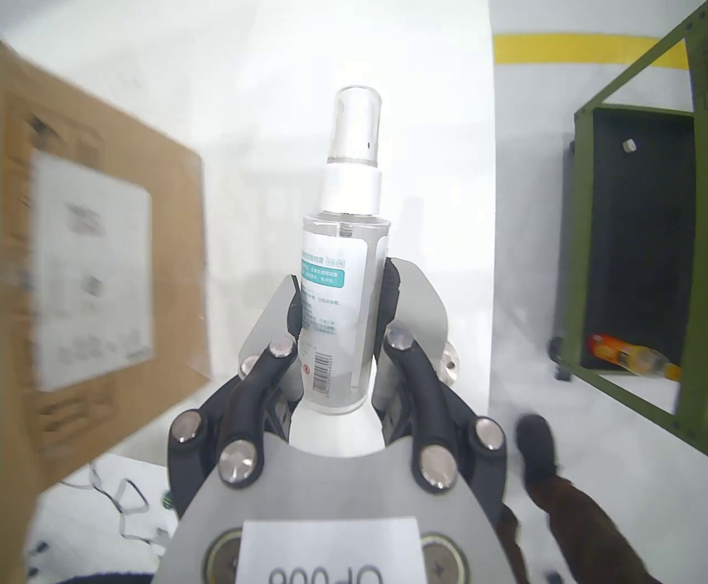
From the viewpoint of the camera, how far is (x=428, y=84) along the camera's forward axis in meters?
0.218

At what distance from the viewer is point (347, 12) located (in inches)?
8.86

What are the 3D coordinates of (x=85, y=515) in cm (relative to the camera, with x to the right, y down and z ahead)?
(-121.8, 110.3, 112.1)

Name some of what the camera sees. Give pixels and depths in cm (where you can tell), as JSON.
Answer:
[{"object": "green frame rack", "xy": [630, 222]}, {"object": "spray bottle", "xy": [342, 266], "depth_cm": 10.2}]

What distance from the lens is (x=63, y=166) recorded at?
13.4 cm

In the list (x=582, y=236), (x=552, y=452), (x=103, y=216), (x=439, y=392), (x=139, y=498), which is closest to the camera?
(x=439, y=392)

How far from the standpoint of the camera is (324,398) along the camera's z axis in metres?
0.123

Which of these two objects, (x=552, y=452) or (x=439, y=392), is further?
(x=552, y=452)

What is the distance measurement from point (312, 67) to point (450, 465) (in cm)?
30.1

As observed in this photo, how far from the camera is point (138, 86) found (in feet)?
0.883

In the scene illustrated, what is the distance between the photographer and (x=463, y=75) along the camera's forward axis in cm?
21.3

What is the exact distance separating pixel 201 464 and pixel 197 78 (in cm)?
33.5

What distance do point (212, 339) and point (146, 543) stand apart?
4.975ft

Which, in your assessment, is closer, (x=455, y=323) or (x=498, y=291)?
(x=455, y=323)

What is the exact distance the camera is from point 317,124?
0.239 metres

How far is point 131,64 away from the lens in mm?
269

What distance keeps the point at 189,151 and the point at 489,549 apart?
0.306m

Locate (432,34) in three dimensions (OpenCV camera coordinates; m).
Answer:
(0.078, -0.214, 0.214)
